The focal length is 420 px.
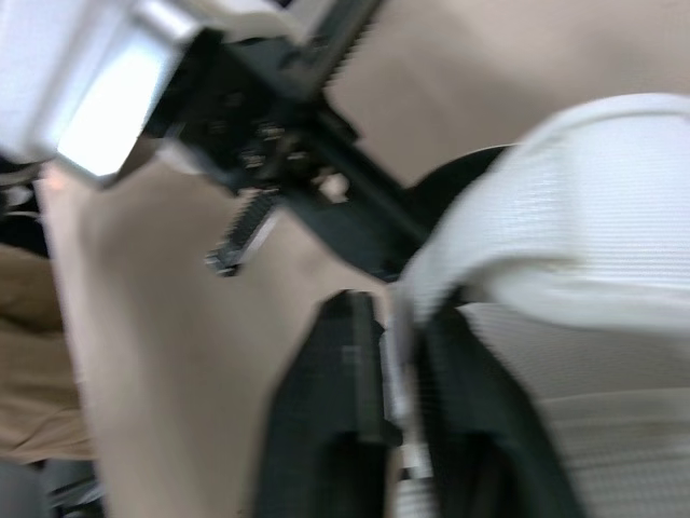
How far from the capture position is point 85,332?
270 millimetres

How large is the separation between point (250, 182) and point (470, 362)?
82mm

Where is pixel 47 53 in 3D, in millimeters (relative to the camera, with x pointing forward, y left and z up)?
(73, 53, 36)

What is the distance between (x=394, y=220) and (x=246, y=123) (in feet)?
0.156

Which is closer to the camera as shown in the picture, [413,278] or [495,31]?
[413,278]

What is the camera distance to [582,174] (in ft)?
0.212

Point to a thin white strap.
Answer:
[401, 368]

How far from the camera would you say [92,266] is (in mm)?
286

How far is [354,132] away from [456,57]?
10.2 centimetres

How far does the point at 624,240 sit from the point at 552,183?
0.013 m

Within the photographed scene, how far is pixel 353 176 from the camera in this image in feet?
0.388

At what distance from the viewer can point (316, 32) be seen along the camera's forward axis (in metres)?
0.115

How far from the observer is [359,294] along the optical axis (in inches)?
3.17

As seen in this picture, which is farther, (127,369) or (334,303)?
(127,369)

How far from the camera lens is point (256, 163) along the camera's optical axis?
0.118 m

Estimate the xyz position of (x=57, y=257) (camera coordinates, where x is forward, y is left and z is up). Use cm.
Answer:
(31.0, 21.6, 0.2)

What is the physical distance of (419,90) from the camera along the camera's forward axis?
0.201 m

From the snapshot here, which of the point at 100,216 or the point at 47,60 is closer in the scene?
the point at 47,60
